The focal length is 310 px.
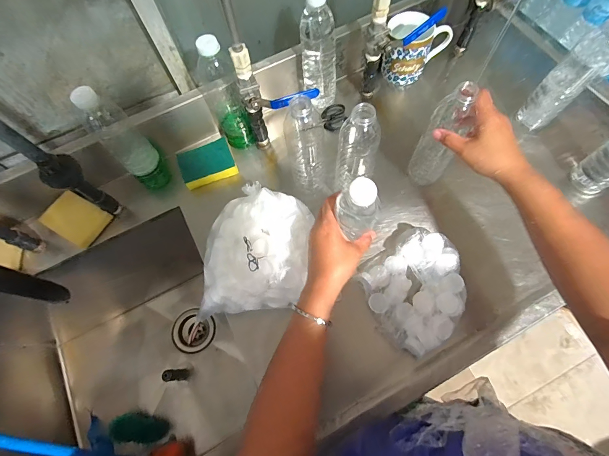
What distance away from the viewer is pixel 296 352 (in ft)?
1.187

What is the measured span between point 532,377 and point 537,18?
1.251m

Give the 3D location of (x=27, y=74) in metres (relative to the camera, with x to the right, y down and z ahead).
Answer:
(-0.465, -0.257, 0.537)

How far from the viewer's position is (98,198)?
21.49 inches

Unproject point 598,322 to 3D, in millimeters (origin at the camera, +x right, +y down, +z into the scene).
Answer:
(313, 101, 323)

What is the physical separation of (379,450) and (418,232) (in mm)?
317

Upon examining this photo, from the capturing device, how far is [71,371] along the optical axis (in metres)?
0.827

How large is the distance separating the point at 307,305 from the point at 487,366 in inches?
47.57

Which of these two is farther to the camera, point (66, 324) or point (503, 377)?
point (503, 377)

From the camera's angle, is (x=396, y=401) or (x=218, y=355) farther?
(x=218, y=355)

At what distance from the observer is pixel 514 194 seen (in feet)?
1.266

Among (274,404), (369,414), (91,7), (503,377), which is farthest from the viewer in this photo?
(503,377)

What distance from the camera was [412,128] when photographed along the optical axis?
0.732 metres

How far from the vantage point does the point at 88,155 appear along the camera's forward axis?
2.022 ft

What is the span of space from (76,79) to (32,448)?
694mm

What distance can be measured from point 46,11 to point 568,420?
6.150ft

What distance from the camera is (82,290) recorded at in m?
0.847

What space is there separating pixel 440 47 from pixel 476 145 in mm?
356

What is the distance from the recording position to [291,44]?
2.113ft

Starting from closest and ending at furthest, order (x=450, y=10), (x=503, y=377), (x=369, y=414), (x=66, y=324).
(x=369, y=414) → (x=450, y=10) → (x=66, y=324) → (x=503, y=377)

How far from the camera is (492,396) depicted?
37.2cm

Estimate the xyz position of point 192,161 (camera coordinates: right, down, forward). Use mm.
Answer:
(-211, -126, 597)
